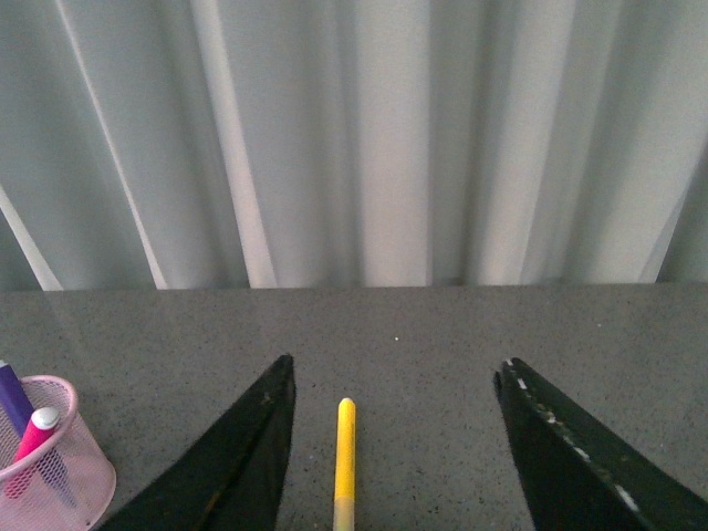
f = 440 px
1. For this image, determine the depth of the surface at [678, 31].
around 44.3 cm
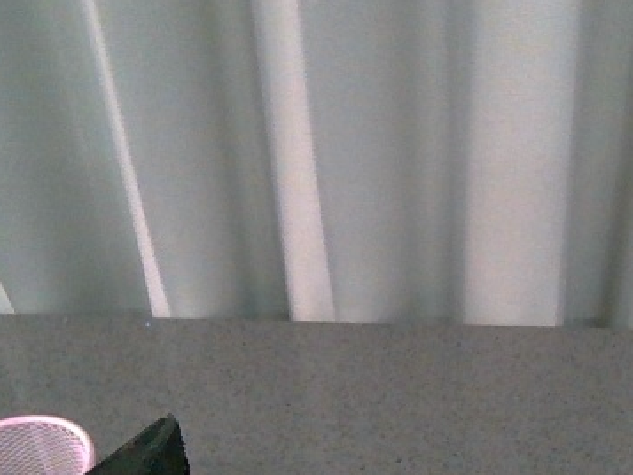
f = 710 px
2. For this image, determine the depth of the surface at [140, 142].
around 59.5 cm
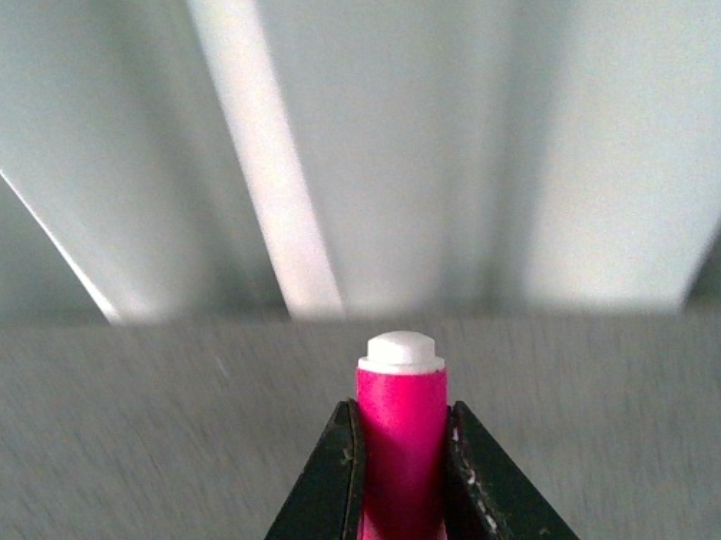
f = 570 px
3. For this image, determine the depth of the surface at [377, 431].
around 8.9 cm
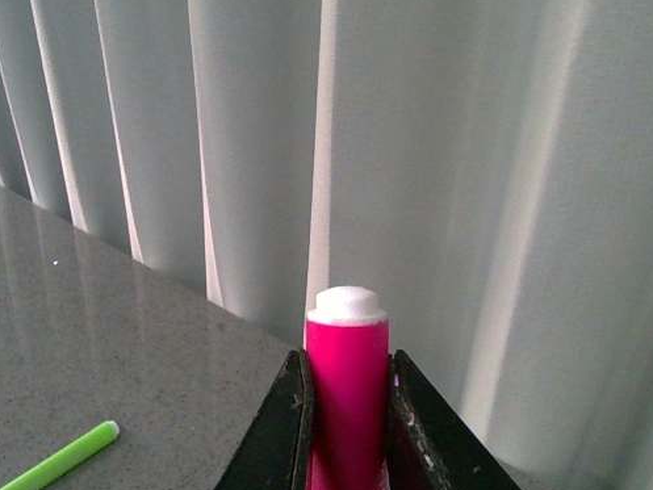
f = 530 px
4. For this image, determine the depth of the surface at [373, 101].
around 37.3 cm
